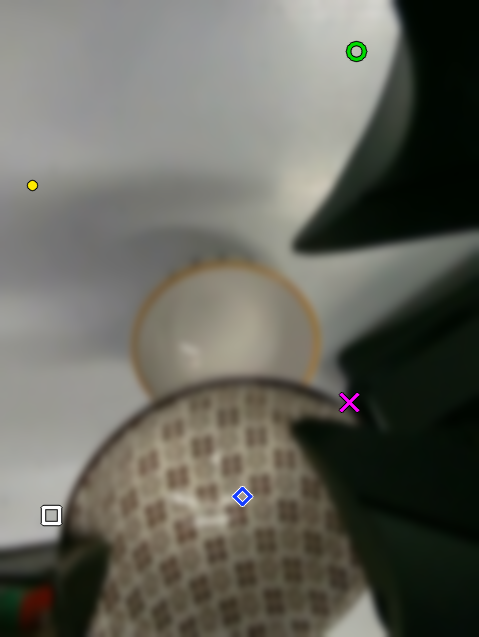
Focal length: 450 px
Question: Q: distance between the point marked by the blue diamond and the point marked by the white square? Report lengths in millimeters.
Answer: 262 mm

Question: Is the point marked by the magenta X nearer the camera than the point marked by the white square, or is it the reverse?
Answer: the point marked by the magenta X

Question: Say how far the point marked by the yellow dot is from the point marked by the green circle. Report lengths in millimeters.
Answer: 204 mm

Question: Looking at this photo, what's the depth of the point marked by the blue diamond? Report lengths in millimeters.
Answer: 198 mm

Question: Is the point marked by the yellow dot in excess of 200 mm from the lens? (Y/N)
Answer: Y

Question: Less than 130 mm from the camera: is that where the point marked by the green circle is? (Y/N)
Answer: N

